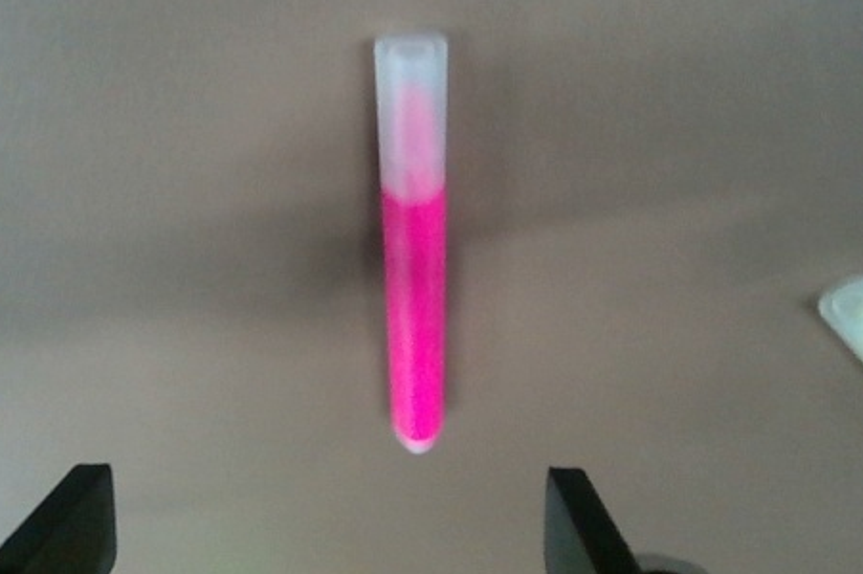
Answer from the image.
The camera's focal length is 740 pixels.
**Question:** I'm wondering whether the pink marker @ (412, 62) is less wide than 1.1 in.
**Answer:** Yep.

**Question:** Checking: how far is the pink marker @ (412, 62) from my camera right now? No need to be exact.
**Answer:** The pink marker @ (412, 62) sits about 6 in away.

